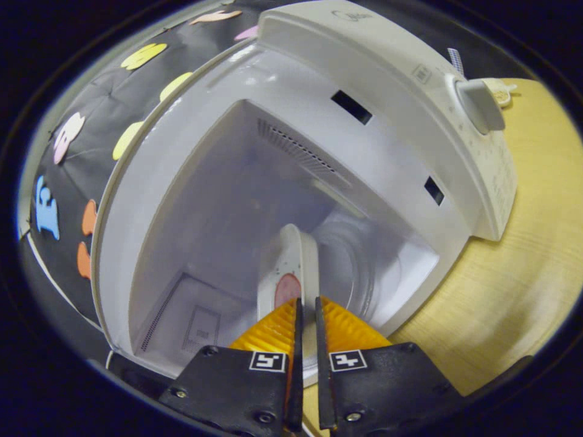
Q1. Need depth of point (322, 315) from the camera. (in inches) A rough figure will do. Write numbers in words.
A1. four inches

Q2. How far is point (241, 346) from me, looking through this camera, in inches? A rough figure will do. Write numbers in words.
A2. three inches

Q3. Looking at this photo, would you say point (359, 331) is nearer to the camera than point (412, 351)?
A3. no

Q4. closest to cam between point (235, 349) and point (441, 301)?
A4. point (235, 349)

